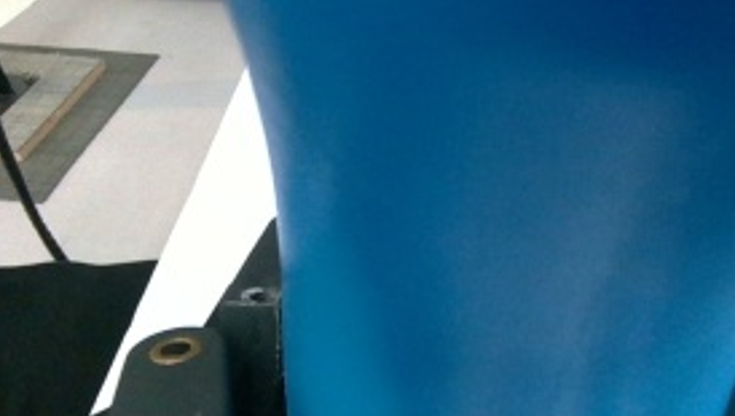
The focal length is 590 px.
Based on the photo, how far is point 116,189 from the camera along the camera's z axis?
1.204m

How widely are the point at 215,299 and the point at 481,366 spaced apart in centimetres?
16.8

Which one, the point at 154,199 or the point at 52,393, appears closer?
the point at 52,393

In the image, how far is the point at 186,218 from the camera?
24.3 centimetres

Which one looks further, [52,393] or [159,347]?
[52,393]

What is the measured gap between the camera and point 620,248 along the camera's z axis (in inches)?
1.98

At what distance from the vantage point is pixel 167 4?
1.850 meters

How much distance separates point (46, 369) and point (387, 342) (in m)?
0.285

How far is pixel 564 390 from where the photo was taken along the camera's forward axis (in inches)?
2.37

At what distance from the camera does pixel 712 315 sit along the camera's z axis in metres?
0.056

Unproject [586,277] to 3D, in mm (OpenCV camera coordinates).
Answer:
(20, 6, 52)

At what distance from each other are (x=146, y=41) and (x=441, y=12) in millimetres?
1790

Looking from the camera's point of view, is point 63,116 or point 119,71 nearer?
point 63,116

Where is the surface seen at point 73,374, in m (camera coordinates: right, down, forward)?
(-0.142, 0.081, 0.290)

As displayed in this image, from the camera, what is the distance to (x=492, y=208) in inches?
1.95

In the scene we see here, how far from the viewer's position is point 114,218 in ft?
3.739

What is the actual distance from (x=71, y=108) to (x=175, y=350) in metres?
1.515
